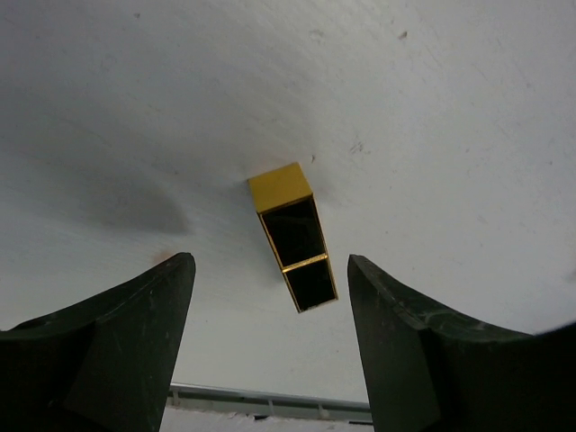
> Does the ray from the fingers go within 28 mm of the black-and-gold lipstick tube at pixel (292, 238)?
yep
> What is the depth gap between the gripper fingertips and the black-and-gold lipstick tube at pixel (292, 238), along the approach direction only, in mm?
5 mm
